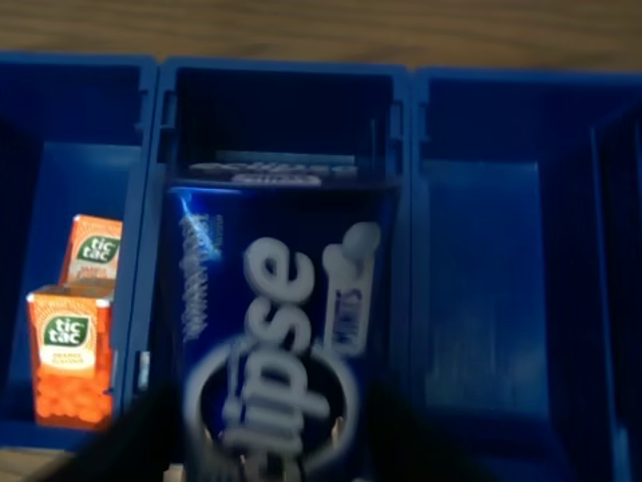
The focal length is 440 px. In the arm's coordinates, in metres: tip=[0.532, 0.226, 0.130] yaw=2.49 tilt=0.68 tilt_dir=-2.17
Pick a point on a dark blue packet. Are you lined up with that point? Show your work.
Dark blue packet: at (278, 295)
Spot straight below the gripper: (277, 379)
Offset right in the image ≈ 0.001 m
Offset up in the image ≈ 0.017 m
Image right, in the arm's axes = (cos(yaw), sin(yaw)) = (cos(2.49), sin(2.49)) = (-0.795, 0.606)
Image up, in the arm's axes = (-sin(yaw), cos(yaw)) = (-0.606, -0.795)
Move = offset right × image right + offset up × image up = 0.001 × (-0.795, 0.606) + 0.017 × (-0.606, -0.795) = (-0.011, -0.013) m
New position = tip + move = (0.532, 0.226) + (-0.011, -0.013) = (0.521, 0.213) m
Length of the move = √((-0.011)² + (-0.013)²) = 0.017 m
Lined up (within 0.02 m)? 0.017 < 0.02, so yes
